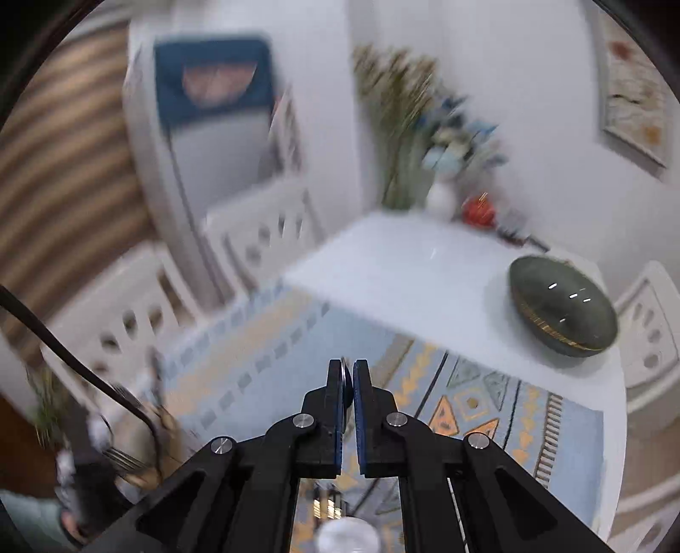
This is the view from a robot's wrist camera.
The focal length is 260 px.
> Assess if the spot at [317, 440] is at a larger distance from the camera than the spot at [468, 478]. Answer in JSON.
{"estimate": true}
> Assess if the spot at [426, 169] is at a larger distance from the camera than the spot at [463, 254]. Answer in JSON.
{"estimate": true}
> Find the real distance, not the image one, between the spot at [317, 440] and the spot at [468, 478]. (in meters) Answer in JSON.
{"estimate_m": 0.047}
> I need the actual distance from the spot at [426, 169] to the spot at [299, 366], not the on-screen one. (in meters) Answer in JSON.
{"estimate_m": 0.711}
